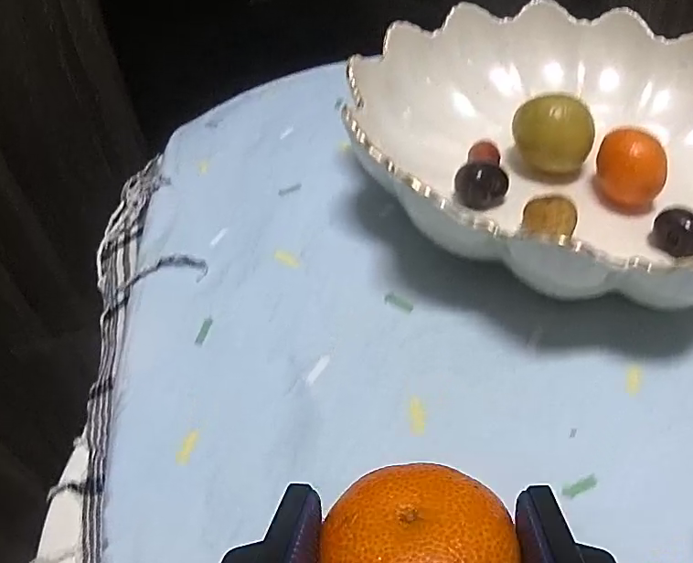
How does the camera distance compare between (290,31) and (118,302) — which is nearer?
(118,302)

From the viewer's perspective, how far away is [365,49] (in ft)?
2.02

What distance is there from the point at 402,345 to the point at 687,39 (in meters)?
0.30

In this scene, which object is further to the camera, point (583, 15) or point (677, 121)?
point (583, 15)

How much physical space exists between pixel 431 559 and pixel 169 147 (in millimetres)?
362

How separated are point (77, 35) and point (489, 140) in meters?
0.51

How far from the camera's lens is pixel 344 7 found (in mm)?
575

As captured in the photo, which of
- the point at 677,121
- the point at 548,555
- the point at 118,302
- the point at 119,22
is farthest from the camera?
the point at 119,22

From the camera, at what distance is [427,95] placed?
33.5 centimetres

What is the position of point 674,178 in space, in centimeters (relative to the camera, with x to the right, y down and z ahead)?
(19.3, -6.8, 29.4)

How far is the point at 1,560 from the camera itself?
1.134 ft

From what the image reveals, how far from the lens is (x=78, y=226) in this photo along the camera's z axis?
22.68 inches

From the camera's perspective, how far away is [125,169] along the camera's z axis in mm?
694

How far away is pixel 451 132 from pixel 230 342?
0.19 metres

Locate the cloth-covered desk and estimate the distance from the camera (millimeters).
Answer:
[261,320], 261 millimeters

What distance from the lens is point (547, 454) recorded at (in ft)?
0.64

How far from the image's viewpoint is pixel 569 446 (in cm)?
19.6

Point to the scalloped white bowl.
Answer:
(424, 65)

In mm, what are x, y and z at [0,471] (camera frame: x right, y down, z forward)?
(-290, 142, 379)
